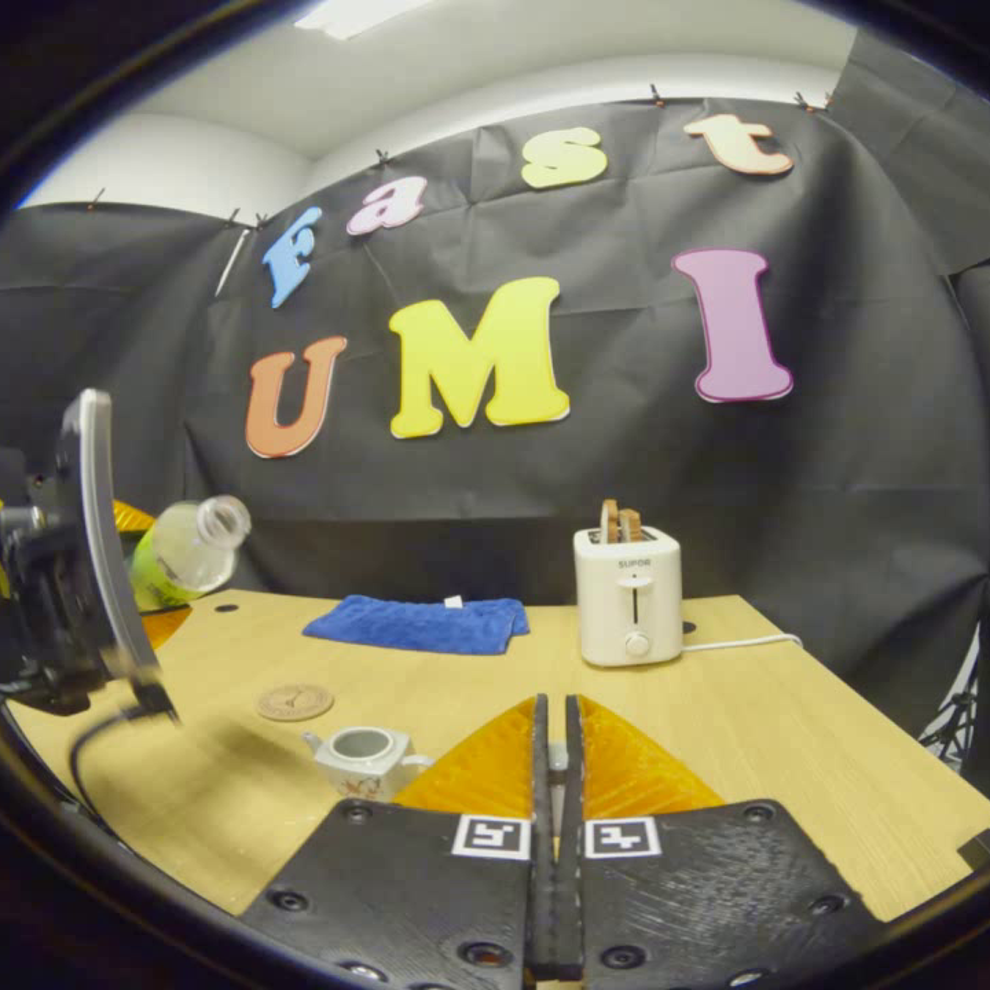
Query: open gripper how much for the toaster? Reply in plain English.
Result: Edge to edge, the toaster spans 0.119 meters.
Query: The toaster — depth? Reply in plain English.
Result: Looking through the camera, the toaster is about 0.491 meters away.
